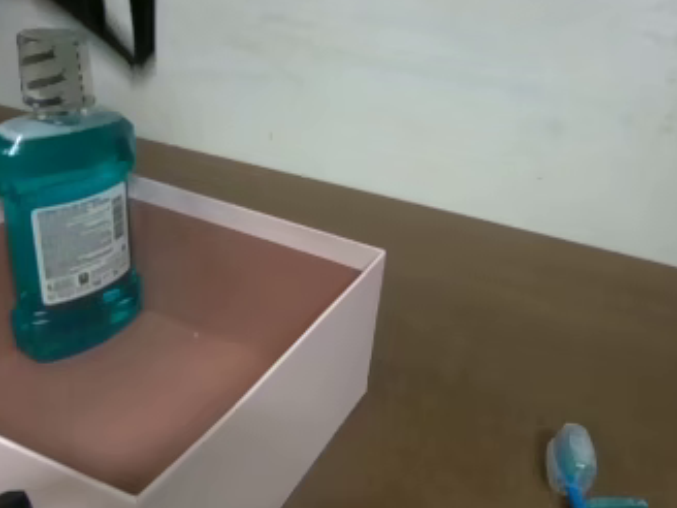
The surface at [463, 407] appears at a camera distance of 37.9 cm.
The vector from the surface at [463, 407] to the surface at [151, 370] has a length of 18.0 cm.
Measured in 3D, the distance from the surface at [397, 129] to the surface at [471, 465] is 36.2 cm.
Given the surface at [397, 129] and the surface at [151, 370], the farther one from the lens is the surface at [397, 129].
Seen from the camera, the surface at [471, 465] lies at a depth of 33.8 cm.
